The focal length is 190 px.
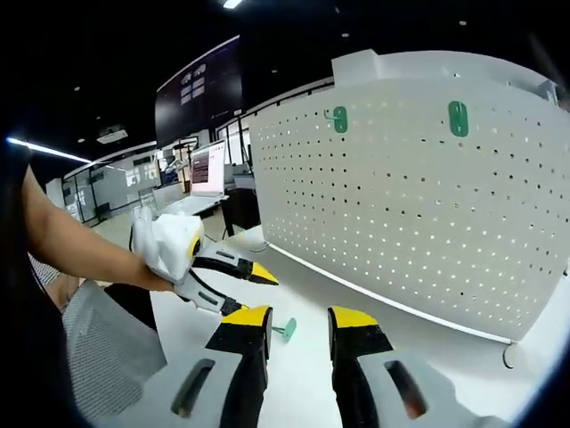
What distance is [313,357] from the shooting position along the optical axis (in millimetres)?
222

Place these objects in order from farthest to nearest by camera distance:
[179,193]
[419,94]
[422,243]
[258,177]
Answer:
1. [179,193]
2. [258,177]
3. [422,243]
4. [419,94]

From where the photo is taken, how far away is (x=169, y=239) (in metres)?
0.152

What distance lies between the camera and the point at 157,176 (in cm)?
443.6

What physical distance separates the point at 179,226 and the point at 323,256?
300mm

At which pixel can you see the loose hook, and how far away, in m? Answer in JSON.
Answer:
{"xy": [287, 330], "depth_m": 0.257}

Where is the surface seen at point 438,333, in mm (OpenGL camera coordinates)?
(237, -190, -202)

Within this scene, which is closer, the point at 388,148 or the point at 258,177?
the point at 388,148

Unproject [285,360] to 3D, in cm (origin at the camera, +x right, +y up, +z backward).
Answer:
(-1.6, -20.8, -21.9)

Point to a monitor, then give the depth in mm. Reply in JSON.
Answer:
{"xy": [209, 169], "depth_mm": 768}

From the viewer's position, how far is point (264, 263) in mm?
476

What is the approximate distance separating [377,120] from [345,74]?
293.8 cm

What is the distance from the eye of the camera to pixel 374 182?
0.261 metres

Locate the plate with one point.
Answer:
(458,118)

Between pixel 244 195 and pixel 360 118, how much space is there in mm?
2531

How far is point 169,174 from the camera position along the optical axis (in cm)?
387.2

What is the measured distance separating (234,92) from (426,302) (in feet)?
2.511

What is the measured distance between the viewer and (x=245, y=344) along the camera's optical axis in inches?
2.59

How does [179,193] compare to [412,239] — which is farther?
[179,193]

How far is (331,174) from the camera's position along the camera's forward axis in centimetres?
31.7
